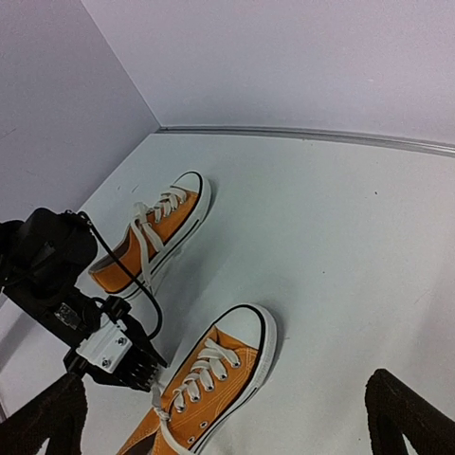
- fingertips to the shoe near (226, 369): 21.4 cm
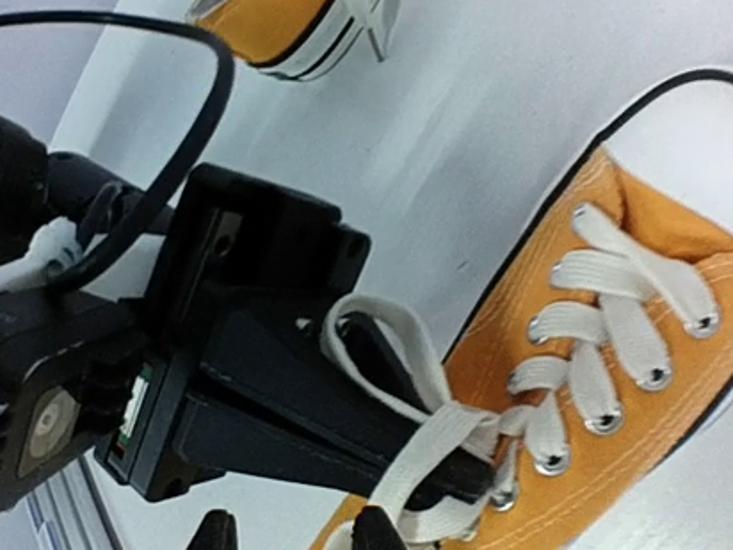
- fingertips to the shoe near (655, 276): 9.9 cm
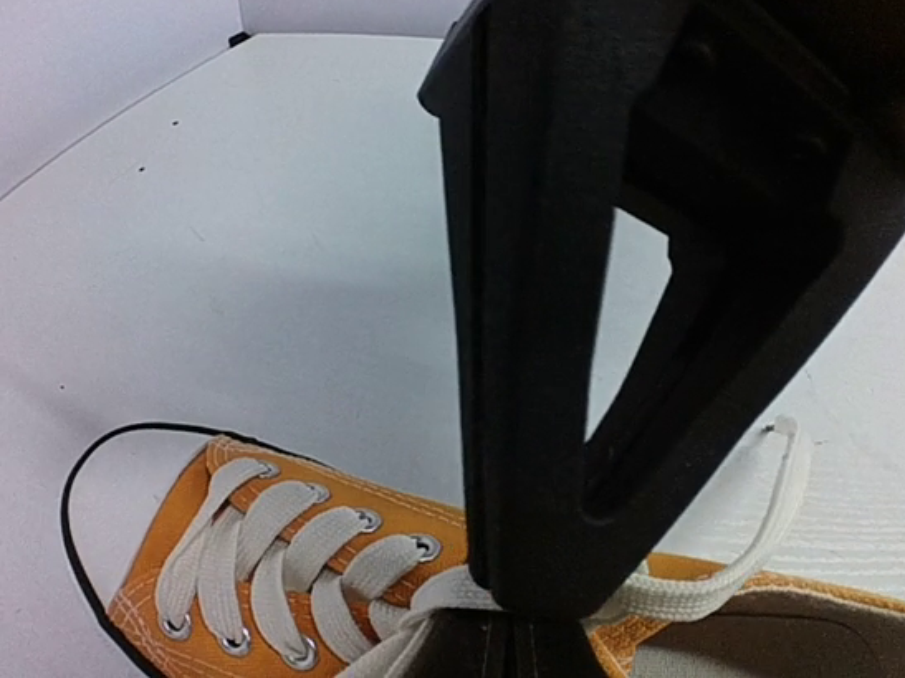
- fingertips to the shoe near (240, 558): 6.8 cm
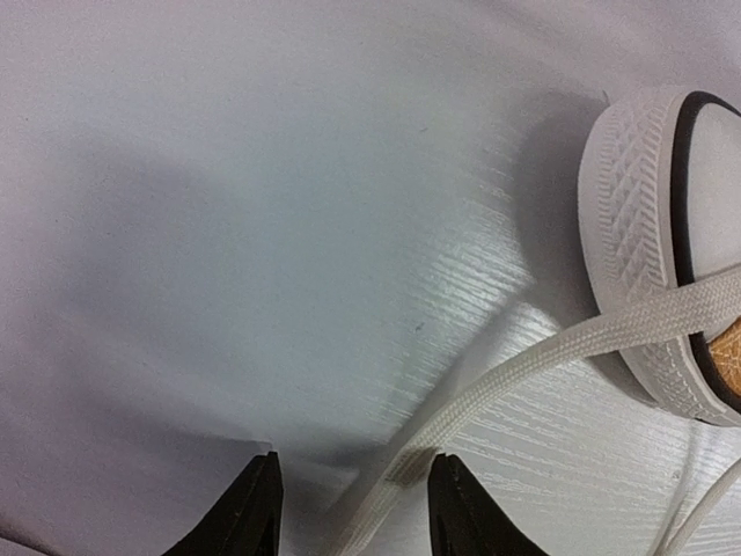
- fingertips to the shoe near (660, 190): 9.5 cm
